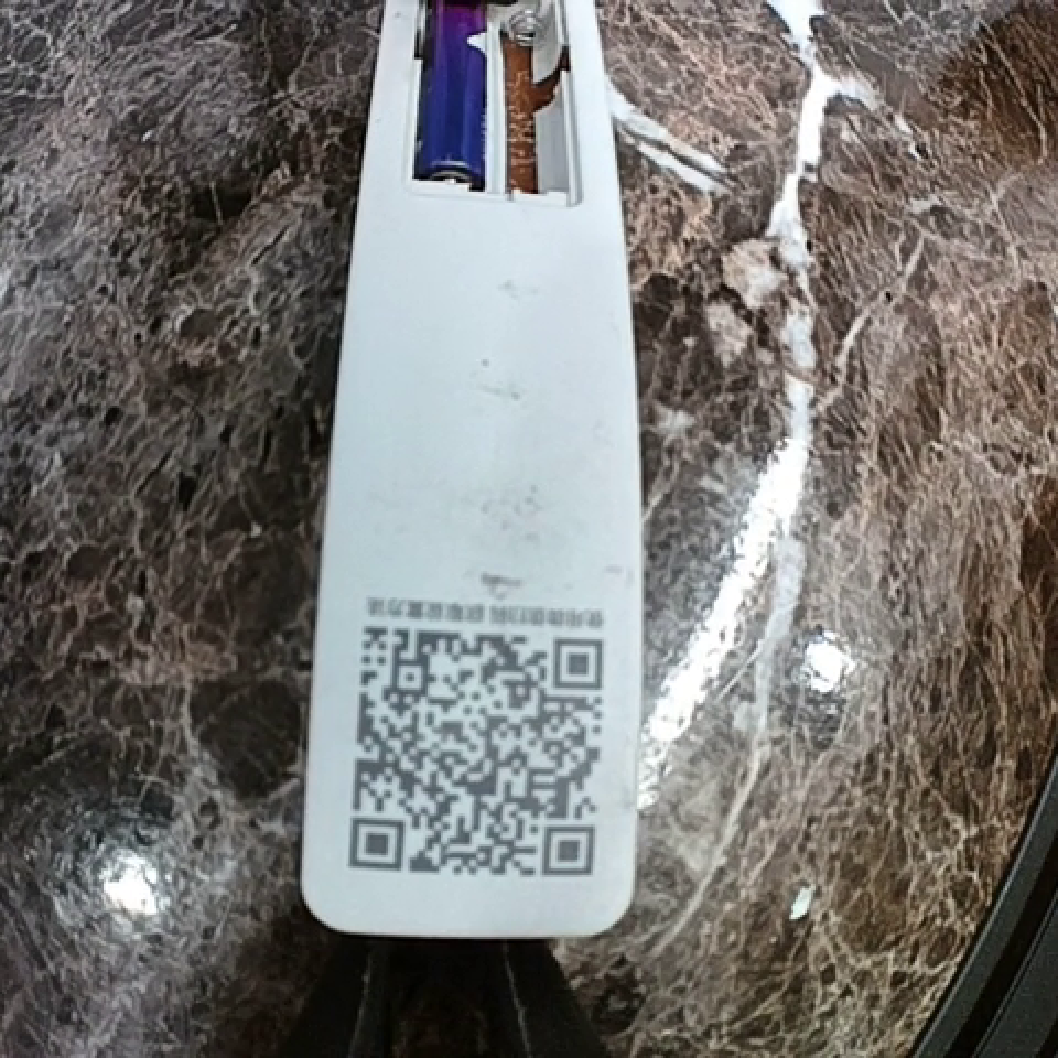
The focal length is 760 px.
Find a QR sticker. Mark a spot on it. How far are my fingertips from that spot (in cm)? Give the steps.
Where the fingertips would meet: at (440, 932), depth ≈ 9.2 cm
QR sticker: at (477, 721), depth ≈ 8.0 cm
Forward = object depth − fingertip depth = 8.0 − 9.2 = -1.2 cm
Right of the fingertips ≈ 0.4 cm
Down from the fingertips ≈ -3.3 cm
Total distance = √(forward² + right² + down²) = √((-1.2)² + 0.4² + (-3.3)²) = 3.5 cm
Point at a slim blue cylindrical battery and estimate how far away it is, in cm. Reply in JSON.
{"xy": [452, 76], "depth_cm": 9.7}
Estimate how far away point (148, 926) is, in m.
0.094
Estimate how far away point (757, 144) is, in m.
0.122
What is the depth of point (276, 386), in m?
0.109
